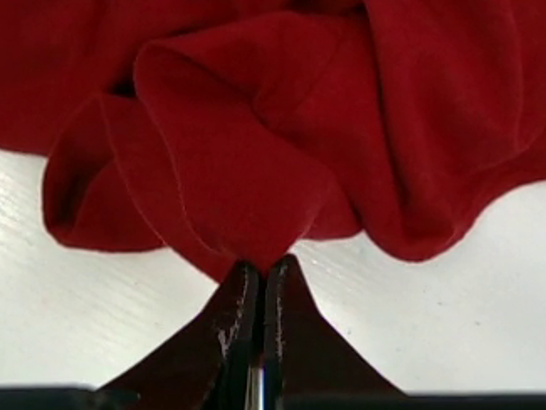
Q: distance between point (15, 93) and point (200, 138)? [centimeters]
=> 7.8 cm
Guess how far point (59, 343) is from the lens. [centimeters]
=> 27.3 cm
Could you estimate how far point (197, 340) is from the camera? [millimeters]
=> 96 mm
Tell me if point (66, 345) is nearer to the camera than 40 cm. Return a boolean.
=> True
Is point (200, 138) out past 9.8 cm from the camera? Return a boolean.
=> True
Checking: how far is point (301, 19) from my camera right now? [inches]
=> 8.9 in
